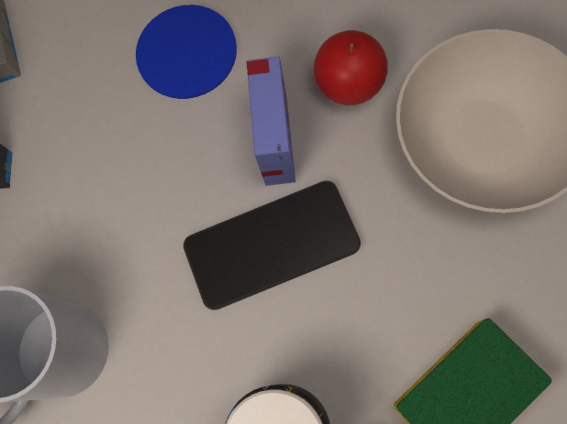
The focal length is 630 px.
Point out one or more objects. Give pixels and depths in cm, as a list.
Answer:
- phone (271, 244): 55.3 cm
- bowl (497, 121): 57.1 cm
- box (271, 121): 50.3 cm

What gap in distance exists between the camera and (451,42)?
0.548 metres

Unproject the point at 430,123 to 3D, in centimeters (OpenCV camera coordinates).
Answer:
(13.2, -8.0, 57.0)

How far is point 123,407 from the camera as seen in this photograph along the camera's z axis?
1.758 feet

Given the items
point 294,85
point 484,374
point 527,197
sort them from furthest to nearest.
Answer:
point 294,85
point 527,197
point 484,374

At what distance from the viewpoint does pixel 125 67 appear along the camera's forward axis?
2.031 feet

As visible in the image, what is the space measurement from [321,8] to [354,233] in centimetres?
22.9

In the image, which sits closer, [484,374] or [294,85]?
[484,374]

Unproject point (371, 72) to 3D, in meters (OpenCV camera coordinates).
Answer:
(0.075, -0.119, 0.539)

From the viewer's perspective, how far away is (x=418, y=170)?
520 millimetres

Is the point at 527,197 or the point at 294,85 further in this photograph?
the point at 294,85

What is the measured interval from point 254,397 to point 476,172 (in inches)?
11.06

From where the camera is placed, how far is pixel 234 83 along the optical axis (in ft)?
1.985

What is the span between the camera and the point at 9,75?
0.618m

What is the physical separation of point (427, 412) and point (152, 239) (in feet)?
0.909

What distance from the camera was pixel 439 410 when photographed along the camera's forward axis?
485 millimetres

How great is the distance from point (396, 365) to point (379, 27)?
31.6 centimetres

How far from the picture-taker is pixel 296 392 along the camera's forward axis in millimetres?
449
